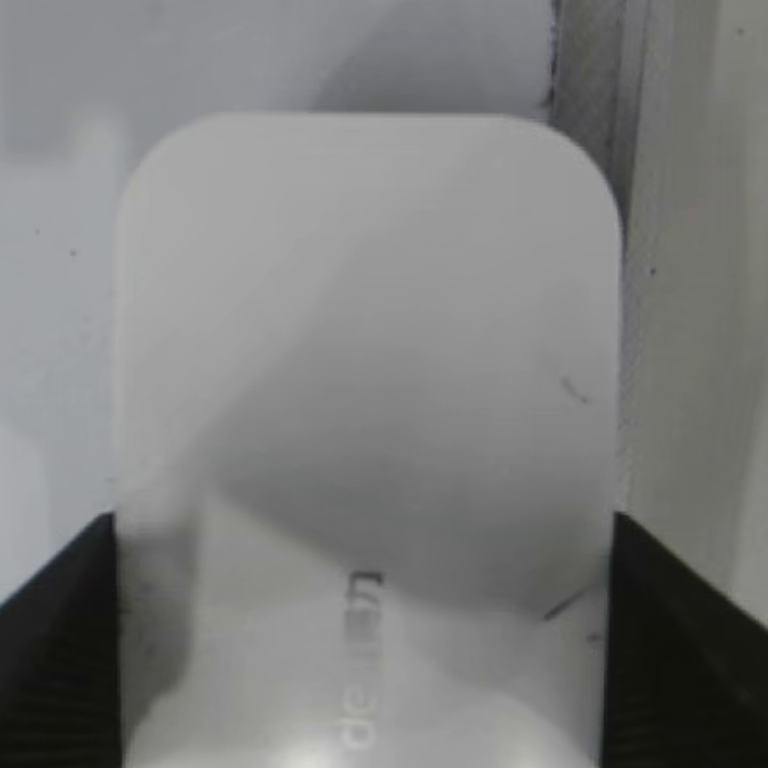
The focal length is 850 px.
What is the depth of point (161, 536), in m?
0.10
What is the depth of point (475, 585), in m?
0.10
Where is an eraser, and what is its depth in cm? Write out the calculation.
Pixel: (365, 472)
Endpoints: (119, 475), (615, 475)
Size in the image = 615 - 119 = 496 px
Physical size ≈ 6.0 cm
Depth = focal length × physical size / size in the image = 850 × 6.0 / 496 = 10.3 cm
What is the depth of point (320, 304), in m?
0.10
